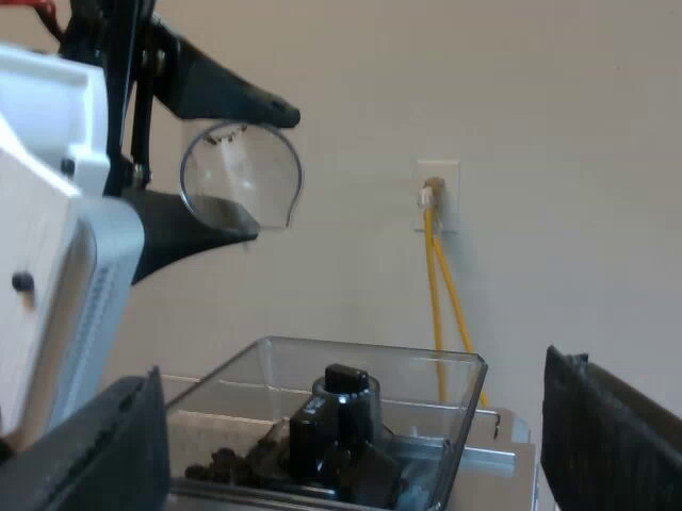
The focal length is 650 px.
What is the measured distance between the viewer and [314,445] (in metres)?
0.29

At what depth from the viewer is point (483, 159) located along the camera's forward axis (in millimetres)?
1112

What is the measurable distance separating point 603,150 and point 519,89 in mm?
167

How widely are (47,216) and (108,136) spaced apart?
0.07 metres

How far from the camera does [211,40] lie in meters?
1.20

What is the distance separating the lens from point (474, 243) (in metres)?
1.15

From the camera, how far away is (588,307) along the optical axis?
111.2cm

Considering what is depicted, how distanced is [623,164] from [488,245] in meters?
0.25

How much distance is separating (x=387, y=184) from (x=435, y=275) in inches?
7.41

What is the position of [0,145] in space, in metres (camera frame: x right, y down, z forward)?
(-0.093, -0.032, 0.174)

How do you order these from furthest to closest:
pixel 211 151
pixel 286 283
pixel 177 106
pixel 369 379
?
pixel 286 283, pixel 369 379, pixel 211 151, pixel 177 106

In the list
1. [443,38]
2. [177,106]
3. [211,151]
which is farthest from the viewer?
[443,38]

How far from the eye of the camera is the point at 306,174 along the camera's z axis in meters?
1.21

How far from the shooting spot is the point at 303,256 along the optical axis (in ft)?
4.08

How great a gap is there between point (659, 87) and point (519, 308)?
16.33 inches

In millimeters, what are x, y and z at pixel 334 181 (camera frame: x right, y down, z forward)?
(-30, -158, 1194)

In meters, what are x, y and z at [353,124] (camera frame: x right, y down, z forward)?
(0.005, -0.256, 1.162)

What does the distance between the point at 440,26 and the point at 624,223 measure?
0.44m

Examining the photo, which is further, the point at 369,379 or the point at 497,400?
the point at 497,400

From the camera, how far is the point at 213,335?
4.383 ft

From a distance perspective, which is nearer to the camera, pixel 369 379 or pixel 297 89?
pixel 369 379

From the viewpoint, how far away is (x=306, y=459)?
11.42 inches

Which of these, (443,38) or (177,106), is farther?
(443,38)
